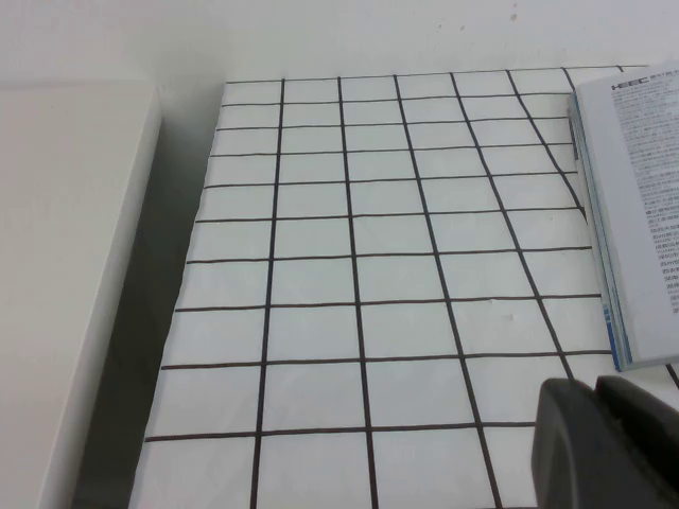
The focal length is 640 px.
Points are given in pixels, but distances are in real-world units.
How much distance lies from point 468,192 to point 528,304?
0.11 meters

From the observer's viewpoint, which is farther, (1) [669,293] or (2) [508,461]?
(1) [669,293]

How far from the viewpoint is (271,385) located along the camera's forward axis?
12.00 inches

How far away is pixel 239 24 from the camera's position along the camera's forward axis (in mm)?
527

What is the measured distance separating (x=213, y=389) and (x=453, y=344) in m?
0.12

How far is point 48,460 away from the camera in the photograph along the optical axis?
0.923ft

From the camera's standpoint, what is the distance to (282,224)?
402 millimetres

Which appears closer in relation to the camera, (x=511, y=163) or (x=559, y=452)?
(x=559, y=452)

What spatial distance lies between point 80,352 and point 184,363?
59 millimetres

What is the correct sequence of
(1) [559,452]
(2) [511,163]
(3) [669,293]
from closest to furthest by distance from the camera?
(1) [559,452] → (3) [669,293] → (2) [511,163]

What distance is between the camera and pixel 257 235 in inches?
15.48

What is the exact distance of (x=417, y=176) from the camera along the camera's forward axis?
1.446ft

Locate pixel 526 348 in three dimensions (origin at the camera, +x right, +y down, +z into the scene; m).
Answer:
(0.095, 0.043, 0.321)

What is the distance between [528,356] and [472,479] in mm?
76

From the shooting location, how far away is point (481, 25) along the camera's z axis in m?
0.54

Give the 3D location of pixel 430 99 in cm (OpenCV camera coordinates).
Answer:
(7.8, -13.4, 52.6)

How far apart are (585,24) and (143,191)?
1.273 feet

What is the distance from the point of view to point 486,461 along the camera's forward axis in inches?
10.75

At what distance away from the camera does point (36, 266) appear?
377mm

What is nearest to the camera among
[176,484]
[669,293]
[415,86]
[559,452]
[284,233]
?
[559,452]

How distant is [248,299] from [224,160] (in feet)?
0.49

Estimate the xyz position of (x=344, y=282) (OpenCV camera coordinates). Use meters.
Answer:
(0.005, 0.011, 0.359)

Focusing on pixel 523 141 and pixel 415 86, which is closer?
pixel 523 141
